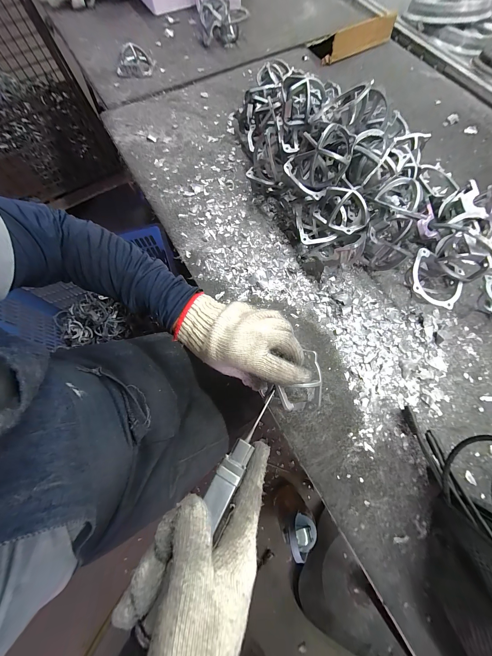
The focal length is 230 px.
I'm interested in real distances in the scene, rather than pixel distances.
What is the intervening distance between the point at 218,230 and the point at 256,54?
0.597 meters

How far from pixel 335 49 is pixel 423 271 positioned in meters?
0.671

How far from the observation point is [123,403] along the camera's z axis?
0.345 metres

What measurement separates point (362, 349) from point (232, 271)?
0.246 m

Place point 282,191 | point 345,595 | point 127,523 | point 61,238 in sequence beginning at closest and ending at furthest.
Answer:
point 61,238
point 127,523
point 282,191
point 345,595

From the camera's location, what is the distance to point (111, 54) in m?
0.621

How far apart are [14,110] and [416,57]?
1692 mm

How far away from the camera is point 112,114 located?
0.542 metres

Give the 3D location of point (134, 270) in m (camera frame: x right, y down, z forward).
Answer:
(-0.149, -0.077, 0.310)

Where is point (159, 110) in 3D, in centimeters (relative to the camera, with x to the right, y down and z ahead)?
(-20.7, -52.4, 56.0)

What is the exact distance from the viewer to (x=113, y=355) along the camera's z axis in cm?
41.6

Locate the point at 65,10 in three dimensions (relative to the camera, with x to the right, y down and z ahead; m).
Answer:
(-0.544, -0.958, 0.701)

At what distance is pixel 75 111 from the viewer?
3.900 feet

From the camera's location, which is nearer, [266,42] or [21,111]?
[266,42]

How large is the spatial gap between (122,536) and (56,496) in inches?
9.21

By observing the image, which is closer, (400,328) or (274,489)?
(400,328)

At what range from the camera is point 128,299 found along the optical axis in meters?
0.313

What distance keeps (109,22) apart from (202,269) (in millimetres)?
929

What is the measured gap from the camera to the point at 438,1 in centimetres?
60.7

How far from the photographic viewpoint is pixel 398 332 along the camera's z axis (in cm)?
36.8

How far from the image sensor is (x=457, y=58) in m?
0.606

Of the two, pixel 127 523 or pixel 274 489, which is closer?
pixel 127 523

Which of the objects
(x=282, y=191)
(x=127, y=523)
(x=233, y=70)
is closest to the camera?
(x=127, y=523)
